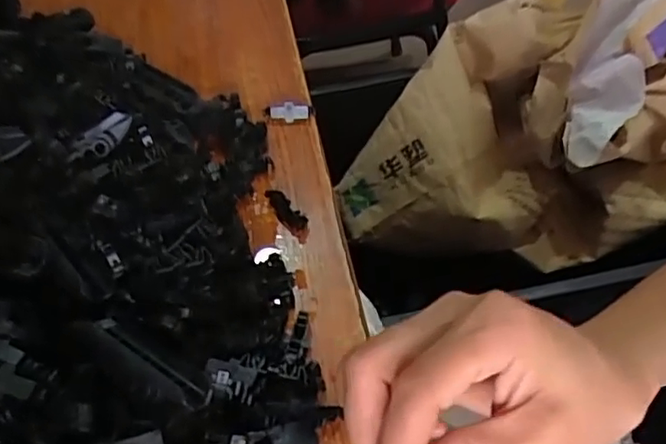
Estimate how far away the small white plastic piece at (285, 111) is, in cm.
42.0
